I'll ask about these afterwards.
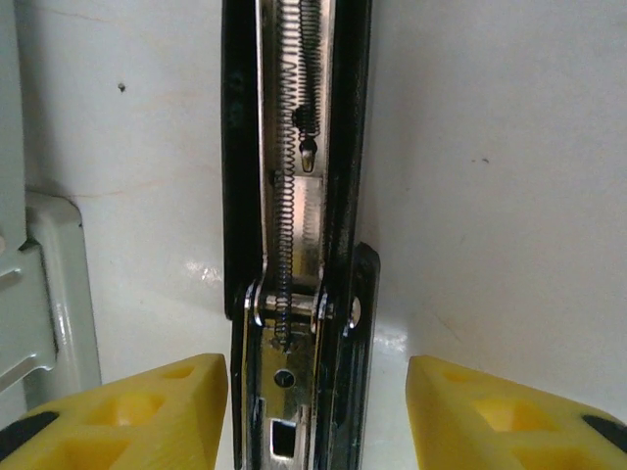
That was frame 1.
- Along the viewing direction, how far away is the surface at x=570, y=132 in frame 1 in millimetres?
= 76
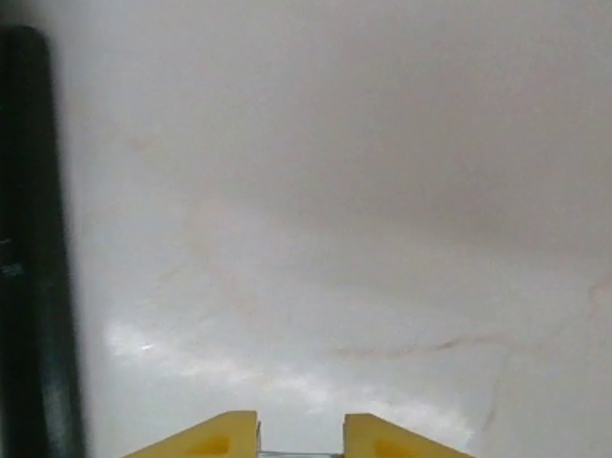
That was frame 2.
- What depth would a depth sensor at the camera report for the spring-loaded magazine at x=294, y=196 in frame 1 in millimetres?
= 70
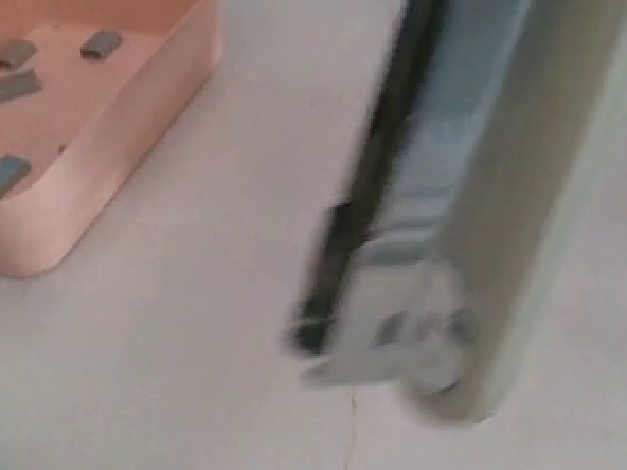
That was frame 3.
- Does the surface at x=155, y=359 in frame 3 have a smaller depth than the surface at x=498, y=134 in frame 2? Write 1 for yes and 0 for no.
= 0
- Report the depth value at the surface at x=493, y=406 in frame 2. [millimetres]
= 140
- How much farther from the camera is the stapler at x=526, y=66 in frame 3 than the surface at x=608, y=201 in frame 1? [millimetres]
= 64
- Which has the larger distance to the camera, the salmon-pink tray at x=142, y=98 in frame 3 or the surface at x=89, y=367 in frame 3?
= salmon-pink tray at x=142, y=98 in frame 3
